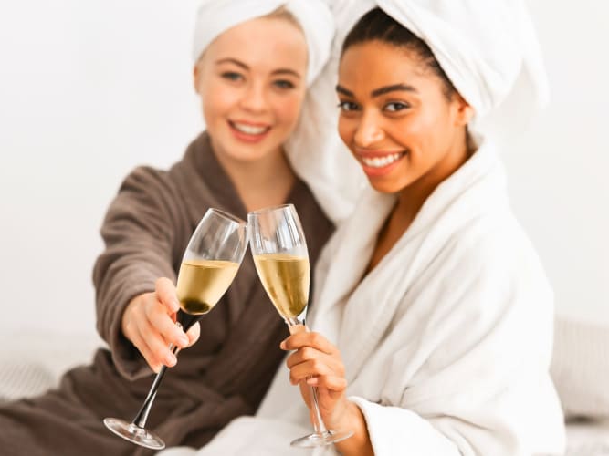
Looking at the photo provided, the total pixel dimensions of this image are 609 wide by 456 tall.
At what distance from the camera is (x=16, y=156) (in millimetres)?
3741

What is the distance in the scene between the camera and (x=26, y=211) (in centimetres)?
378

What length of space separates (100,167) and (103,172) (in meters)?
0.02

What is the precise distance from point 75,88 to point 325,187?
167 centimetres

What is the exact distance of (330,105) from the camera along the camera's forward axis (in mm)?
2397

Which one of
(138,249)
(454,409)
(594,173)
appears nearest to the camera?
(454,409)

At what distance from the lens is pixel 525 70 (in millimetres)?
2074

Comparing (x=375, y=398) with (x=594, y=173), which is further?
(x=594, y=173)

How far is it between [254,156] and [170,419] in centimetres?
66

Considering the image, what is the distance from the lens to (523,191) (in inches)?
142

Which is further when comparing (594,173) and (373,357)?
(594,173)

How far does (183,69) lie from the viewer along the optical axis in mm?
3797

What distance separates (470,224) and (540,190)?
1773mm

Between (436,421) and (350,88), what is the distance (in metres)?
0.69

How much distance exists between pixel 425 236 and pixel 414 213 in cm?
19

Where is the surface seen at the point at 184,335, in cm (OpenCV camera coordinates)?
(-20, 18, 158)

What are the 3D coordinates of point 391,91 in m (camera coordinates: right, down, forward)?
(0.17, -0.27, 1.90)

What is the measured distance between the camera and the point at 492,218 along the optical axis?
1.94 meters

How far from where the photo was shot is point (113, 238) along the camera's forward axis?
7.09 ft

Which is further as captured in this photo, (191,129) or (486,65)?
(191,129)

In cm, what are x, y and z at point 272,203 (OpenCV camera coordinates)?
(-8, -6, 243)

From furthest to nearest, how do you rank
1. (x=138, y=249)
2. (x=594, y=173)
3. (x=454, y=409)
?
(x=594, y=173) > (x=138, y=249) > (x=454, y=409)

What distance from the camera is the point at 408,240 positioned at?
1968 mm
